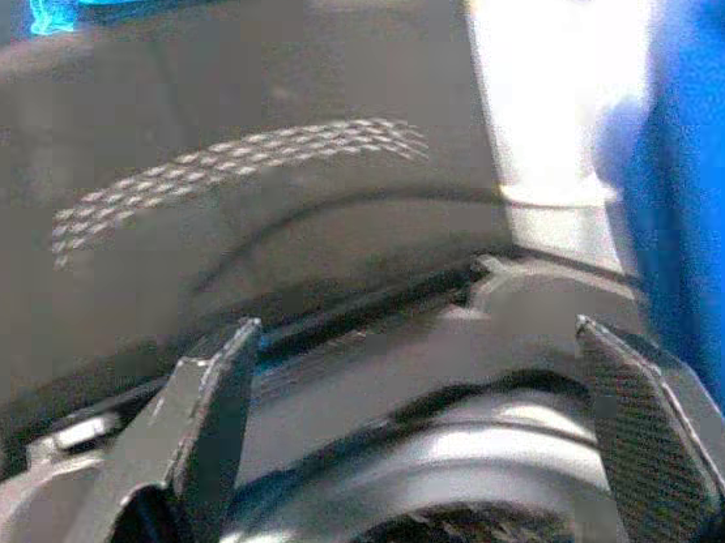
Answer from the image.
**Is pixel <435, 447> at a shallower depth than pixel <98, 345>?**
Nope

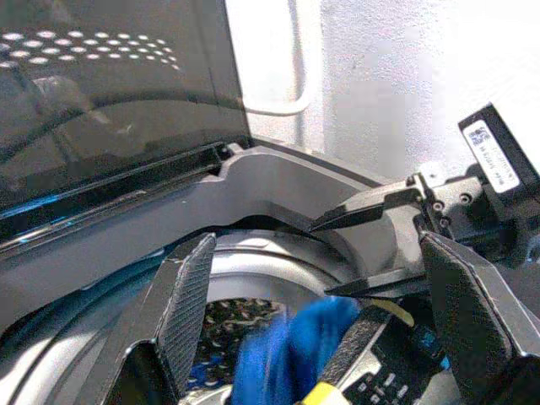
**Is pixel <354, 62> at a shallower depth than pixel <41, 120>?**
Nope

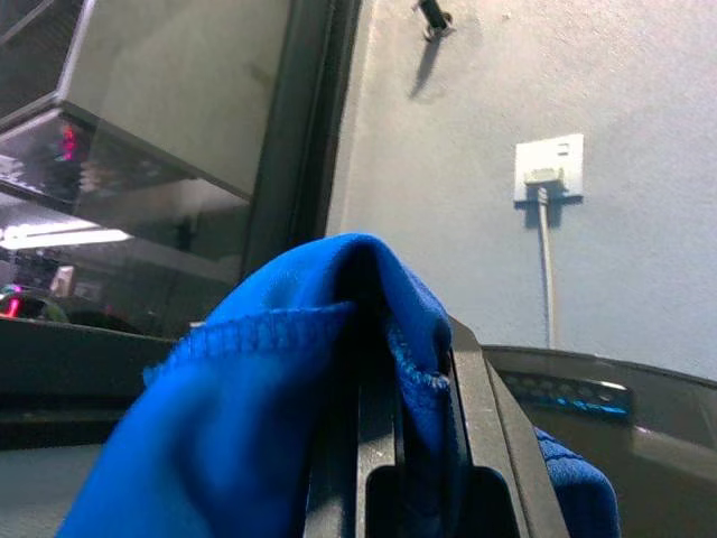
**Is pixel <464, 391> at a shallower depth than pixel <429, 29>?**
Yep

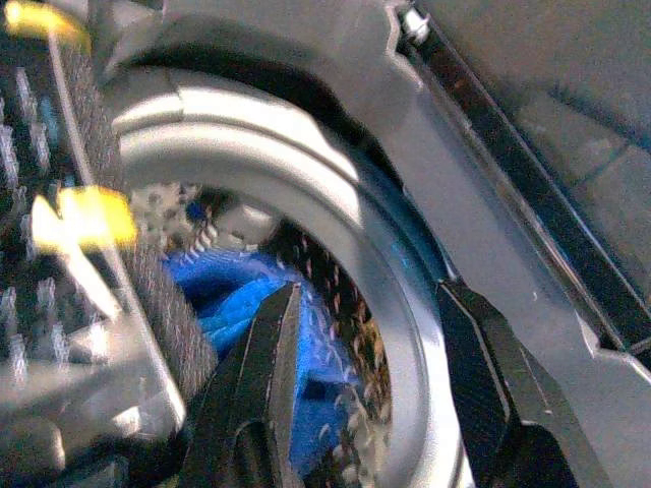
**Is pixel <408, 78> at a shallower depth than pixel <387, 243>?**
Yep

